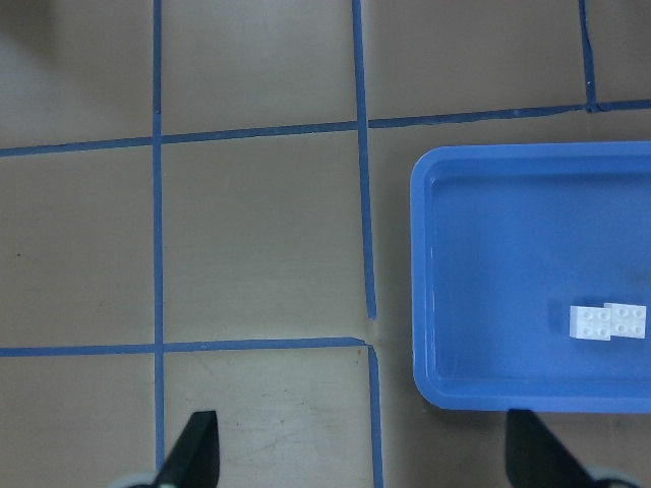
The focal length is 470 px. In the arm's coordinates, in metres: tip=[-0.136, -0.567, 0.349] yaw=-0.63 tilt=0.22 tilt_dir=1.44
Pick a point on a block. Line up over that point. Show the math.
Block: pixel (588, 320)
Spot straight below the gripper: (374, 325)
Error right in the picture ≈ 0.212 m
Error up in the picture ≈ 0.008 m
Picture right, in the arm's axes = (cos(yaw), sin(yaw)) = (cos(-0.63), sin(-0.63)) = (0.808, -0.589)
Picture up, in the arm's axes = (-sin(yaw), cos(yaw)) = (0.589, 0.808)
Move = error right × picture right + error up × picture up = 0.212 × (0.808, -0.589) + 0.008 × (0.589, 0.808) = (0.176, -0.118) m
New position = tip + move = (-0.136, -0.567) + (0.176, -0.118) = (0.040, -0.685) m
Length of the move = √(0.176² + (-0.118)²) = 0.212 m
Lined up before moving (within 0.02 m)? 0.212 ≥ 0.02, so no
